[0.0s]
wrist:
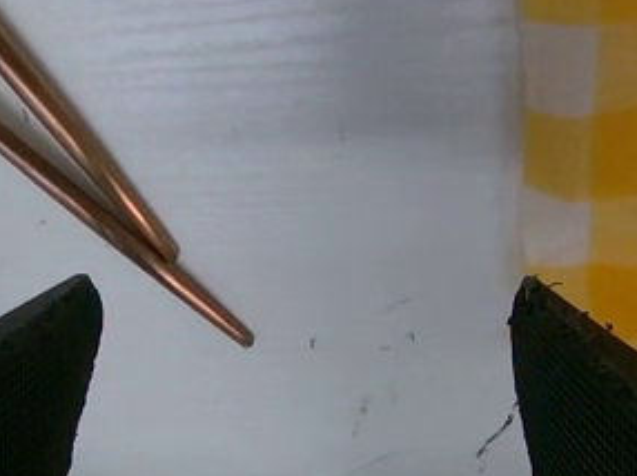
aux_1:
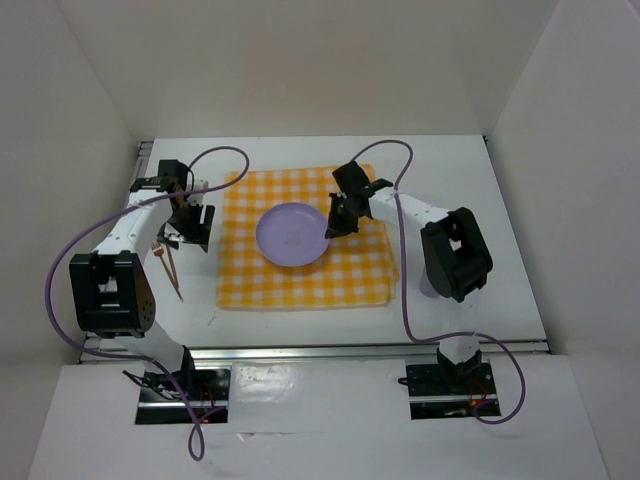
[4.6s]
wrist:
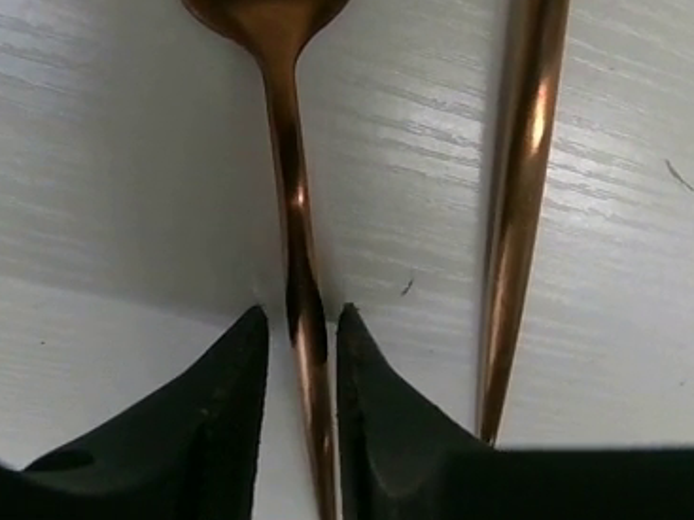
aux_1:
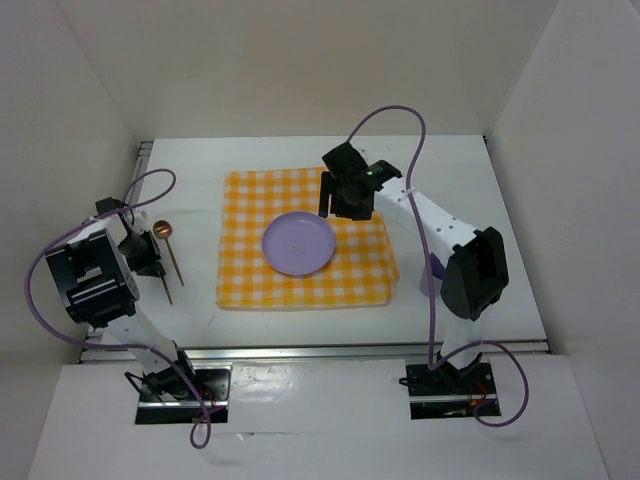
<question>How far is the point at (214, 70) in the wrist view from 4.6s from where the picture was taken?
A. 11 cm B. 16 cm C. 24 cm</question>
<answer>A</answer>
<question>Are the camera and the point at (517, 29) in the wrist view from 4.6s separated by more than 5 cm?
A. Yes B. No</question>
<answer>A</answer>
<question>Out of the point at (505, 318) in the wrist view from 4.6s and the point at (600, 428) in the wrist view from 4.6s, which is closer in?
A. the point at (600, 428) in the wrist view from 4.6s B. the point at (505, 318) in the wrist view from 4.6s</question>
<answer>B</answer>
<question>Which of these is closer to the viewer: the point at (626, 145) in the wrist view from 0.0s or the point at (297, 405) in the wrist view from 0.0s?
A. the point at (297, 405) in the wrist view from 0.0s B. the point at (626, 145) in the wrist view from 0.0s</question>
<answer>B</answer>
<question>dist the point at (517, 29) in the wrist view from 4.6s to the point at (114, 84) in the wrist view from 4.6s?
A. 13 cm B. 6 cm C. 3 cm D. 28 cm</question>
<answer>B</answer>
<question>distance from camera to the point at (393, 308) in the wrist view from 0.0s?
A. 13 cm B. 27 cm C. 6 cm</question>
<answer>B</answer>
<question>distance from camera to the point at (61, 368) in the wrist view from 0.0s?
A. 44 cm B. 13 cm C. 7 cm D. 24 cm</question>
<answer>B</answer>
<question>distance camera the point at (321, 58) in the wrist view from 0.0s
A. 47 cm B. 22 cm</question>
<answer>B</answer>
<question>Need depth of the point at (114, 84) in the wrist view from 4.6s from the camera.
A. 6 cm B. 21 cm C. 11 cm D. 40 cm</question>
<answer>C</answer>
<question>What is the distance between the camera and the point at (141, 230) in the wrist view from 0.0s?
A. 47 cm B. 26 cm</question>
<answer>B</answer>
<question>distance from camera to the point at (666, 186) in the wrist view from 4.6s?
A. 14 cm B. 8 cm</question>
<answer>A</answer>
